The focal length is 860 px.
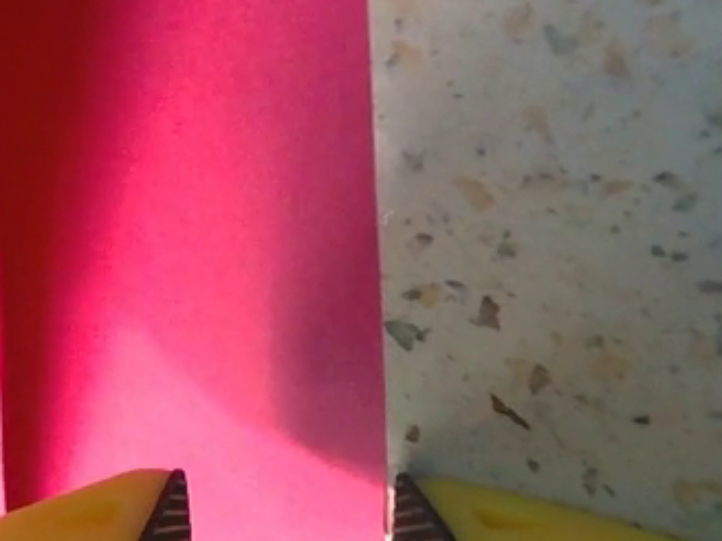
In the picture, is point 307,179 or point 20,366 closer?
point 307,179

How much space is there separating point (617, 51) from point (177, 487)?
0.06 metres

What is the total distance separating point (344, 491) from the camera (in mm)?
100

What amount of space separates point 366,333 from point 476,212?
0.065 ft

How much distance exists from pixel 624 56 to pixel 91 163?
0.205ft

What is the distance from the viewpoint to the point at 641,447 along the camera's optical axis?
0.08 m

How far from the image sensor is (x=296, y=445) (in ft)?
0.33

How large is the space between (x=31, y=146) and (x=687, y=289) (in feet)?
0.26

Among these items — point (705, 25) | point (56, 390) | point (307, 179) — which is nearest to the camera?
point (705, 25)

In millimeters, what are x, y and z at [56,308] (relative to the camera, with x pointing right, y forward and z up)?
(-42, 116, -5)

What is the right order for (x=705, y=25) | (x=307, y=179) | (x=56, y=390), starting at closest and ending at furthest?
(x=705, y=25), (x=307, y=179), (x=56, y=390)

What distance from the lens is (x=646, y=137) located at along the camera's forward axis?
6.4 centimetres

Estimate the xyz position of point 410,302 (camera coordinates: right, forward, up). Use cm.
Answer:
(0.5, 8.4, -0.3)

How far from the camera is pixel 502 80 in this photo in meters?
0.07

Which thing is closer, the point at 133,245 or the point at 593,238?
the point at 593,238

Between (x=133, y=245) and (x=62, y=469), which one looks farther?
(x=62, y=469)

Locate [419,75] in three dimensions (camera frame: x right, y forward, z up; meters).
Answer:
(0.005, 0.072, 0.016)

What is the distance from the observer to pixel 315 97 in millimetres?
79

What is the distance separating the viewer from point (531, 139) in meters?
0.07

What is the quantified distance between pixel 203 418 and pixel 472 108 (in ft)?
0.19

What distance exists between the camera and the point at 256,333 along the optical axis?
9.6cm

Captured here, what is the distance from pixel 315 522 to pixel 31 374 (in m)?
0.05

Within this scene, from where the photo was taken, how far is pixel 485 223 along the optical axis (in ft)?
0.25
